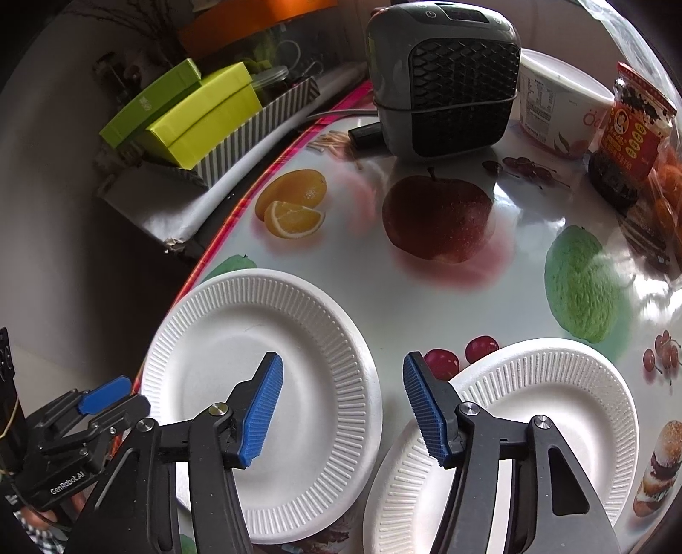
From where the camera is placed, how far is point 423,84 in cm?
11.9

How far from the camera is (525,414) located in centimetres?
10.0

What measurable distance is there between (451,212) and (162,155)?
0.36 meters

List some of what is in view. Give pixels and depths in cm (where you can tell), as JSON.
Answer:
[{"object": "white tub", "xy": [554, 111]}, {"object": "grey fan heater", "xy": [443, 85], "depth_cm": 11.8}, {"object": "red-labelled jar", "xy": [631, 132]}]

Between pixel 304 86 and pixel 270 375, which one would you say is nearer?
pixel 270 375

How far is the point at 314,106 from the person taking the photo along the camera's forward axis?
1.074ft

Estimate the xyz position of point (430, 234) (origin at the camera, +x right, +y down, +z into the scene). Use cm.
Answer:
(5.9, -3.7, 16.5)

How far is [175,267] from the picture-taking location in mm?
902

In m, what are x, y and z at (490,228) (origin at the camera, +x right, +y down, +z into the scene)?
(0.103, -0.042, 0.155)

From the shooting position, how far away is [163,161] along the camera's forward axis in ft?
0.94

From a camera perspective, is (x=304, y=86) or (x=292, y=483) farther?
(x=304, y=86)

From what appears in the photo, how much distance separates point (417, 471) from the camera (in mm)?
97

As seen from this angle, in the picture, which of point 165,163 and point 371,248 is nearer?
point 371,248

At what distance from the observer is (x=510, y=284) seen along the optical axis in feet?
0.45

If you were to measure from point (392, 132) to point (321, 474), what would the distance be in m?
0.22

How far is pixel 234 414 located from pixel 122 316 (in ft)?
3.36

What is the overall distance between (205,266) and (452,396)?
20.9cm

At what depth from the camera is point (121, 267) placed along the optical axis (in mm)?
699
